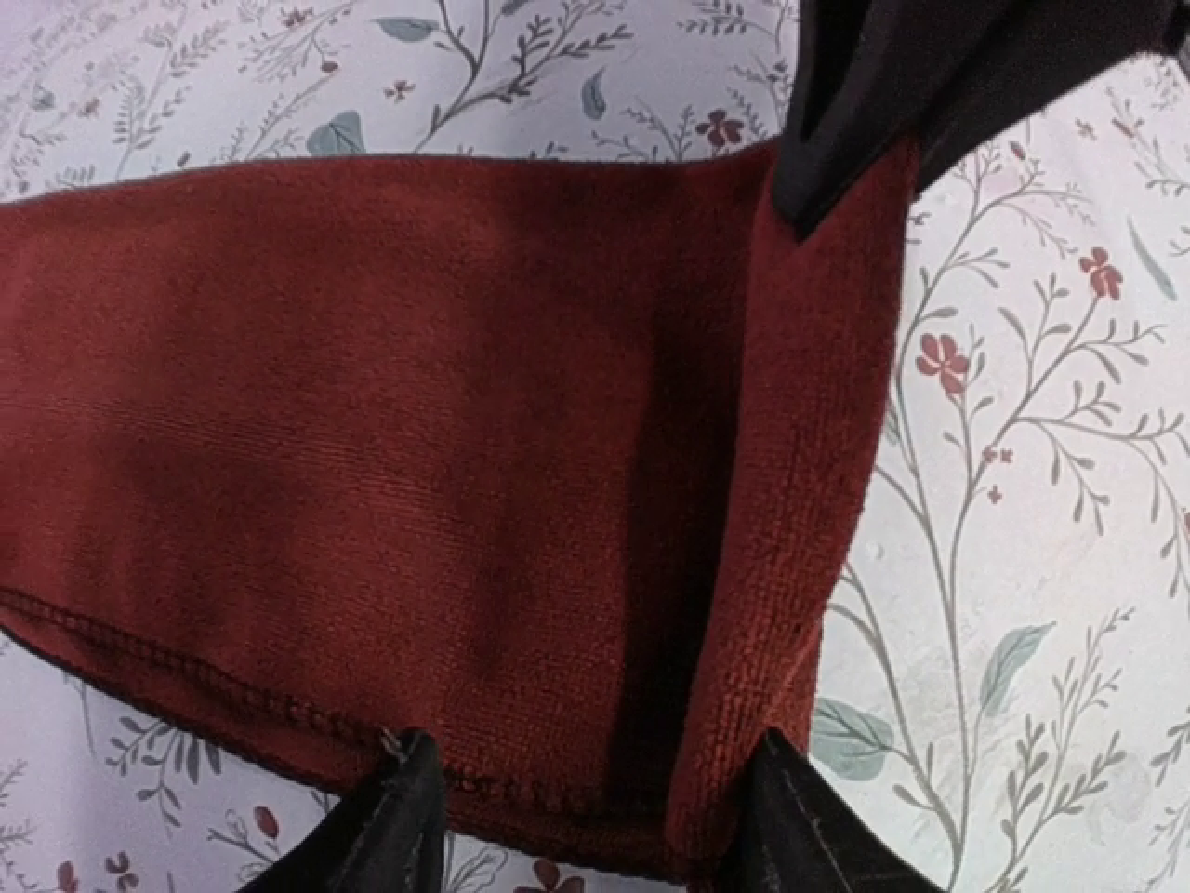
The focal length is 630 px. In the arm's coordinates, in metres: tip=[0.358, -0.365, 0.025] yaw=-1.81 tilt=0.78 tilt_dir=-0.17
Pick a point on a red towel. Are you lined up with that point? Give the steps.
Red towel: pixel (480, 454)
Going straight down, the gripper lands at: (596, 746)
Gap right in the picture ≈ -0.023 m
Gap up in the picture ≈ 0.056 m
Picture right, in the arm's axes = (cos(yaw), sin(yaw)) = (cos(-1.81), sin(-1.81)) = (-0.237, -0.972)
Picture up, in the arm's axes = (-sin(yaw), cos(yaw)) = (0.972, -0.237)
Move = gap right × picture right + gap up × picture up = -0.023 × (-0.237, -0.972) + 0.056 × (0.972, -0.237) = (0.060, 0.009) m
Goal = tip + move = (0.358, -0.365) + (0.060, 0.009) = (0.418, -0.356) m
Length of the move = √(0.060² + 0.009²) = 0.061 m
Lined up (within 0.02 m)? 0.061 ≥ 0.02, so no
